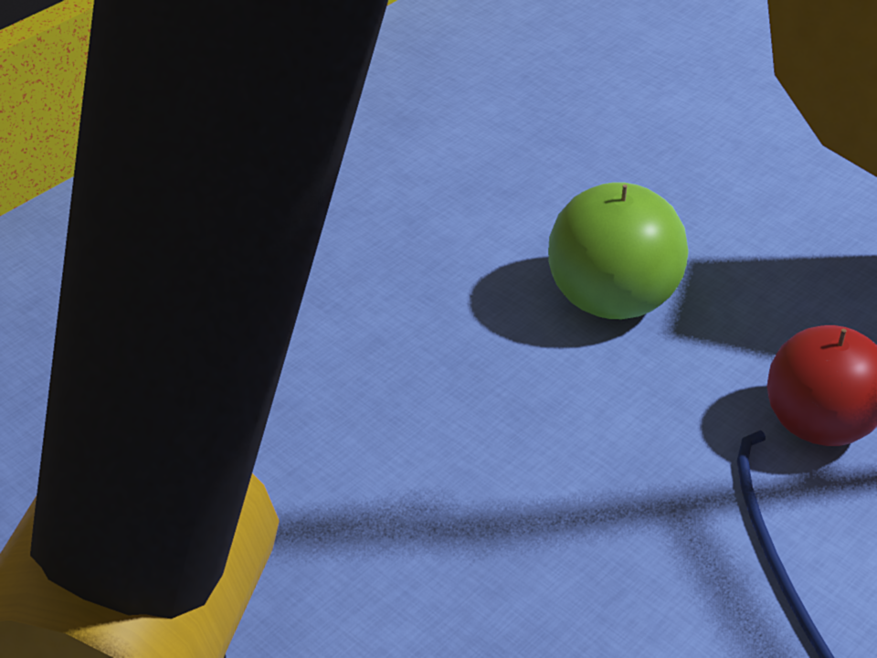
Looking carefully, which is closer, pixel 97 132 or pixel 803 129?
pixel 97 132

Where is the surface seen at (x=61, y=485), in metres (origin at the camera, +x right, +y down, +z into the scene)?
(-0.112, 0.047, 0.444)

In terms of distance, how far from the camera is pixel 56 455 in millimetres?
441

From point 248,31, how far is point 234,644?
0.451 metres

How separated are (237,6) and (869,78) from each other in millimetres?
128

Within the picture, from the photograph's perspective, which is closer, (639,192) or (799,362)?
(799,362)

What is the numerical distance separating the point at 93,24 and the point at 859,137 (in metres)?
0.170

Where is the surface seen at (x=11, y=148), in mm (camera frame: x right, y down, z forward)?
(-265, -112, 924)

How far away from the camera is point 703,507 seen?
770 mm

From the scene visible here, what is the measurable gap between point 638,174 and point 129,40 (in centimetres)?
68.4

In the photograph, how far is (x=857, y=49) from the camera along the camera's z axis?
0.947 feet

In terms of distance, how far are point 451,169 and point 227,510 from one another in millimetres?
550

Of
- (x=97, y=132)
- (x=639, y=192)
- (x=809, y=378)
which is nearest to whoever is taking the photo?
(x=97, y=132)

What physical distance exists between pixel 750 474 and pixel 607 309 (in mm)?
127

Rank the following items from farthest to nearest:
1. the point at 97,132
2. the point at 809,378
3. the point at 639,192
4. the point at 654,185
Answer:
the point at 654,185 > the point at 639,192 > the point at 809,378 > the point at 97,132

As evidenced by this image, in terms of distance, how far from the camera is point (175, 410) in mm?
404

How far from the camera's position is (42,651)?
47.7 centimetres

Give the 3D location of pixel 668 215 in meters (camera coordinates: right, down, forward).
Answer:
(0.130, -0.064, 0.839)

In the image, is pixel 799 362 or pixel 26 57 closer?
pixel 799 362

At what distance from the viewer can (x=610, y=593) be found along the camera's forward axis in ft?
2.394

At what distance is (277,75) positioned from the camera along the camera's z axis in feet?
1.062

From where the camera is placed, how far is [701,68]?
42.14 inches

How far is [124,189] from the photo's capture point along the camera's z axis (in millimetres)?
353
